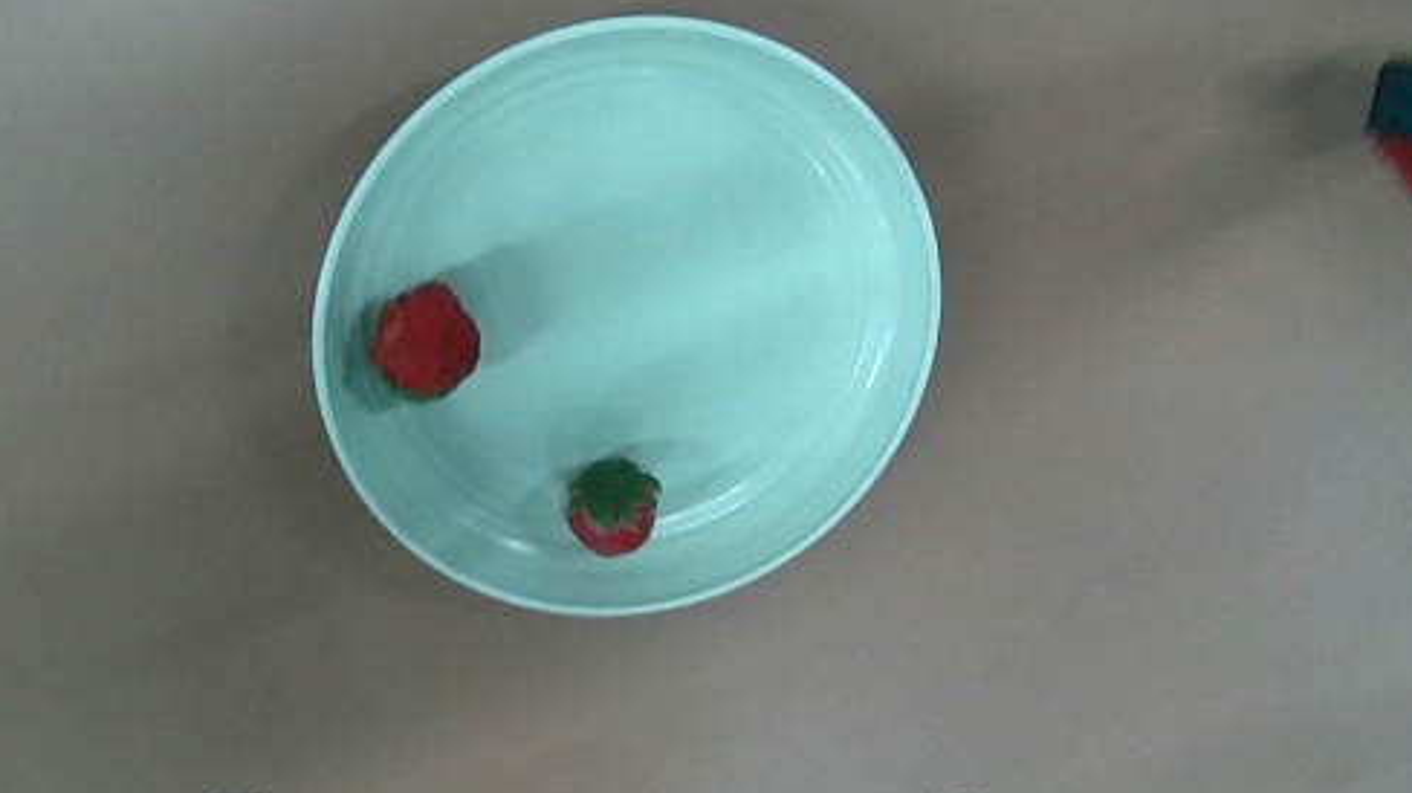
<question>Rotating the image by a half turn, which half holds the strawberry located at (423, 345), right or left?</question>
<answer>Right</answer>
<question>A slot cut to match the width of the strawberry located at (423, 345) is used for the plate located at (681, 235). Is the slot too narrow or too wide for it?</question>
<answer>Too narrow</answer>
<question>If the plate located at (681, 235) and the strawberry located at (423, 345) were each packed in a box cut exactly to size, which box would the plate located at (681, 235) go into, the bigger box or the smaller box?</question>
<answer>The bigger box</answer>
